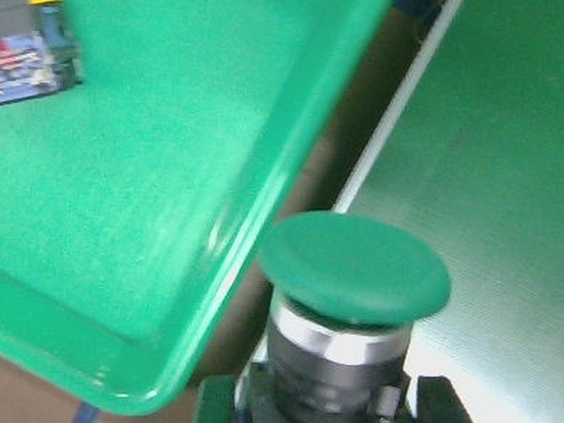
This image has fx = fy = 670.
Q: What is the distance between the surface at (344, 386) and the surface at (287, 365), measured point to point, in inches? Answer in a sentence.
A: Going straight from the surface at (344, 386) to the surface at (287, 365) covers 0.5 inches.
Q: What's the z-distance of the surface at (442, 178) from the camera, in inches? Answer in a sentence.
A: Along the camera's viewing axis, the surface at (442, 178) is 8.3 inches out.
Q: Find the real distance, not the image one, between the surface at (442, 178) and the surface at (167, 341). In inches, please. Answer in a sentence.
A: The direct distance between the surface at (442, 178) and the surface at (167, 341) works out to 5.8 inches.
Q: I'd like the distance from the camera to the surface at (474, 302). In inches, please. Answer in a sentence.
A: Relative to the camera, the surface at (474, 302) sits at a depth of 8.7 inches.
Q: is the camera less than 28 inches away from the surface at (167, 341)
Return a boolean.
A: True
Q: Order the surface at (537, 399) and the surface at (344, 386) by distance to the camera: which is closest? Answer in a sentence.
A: Looking at the surface at (537, 399) and the surface at (344, 386), what sits nearer the lens is the surface at (344, 386).
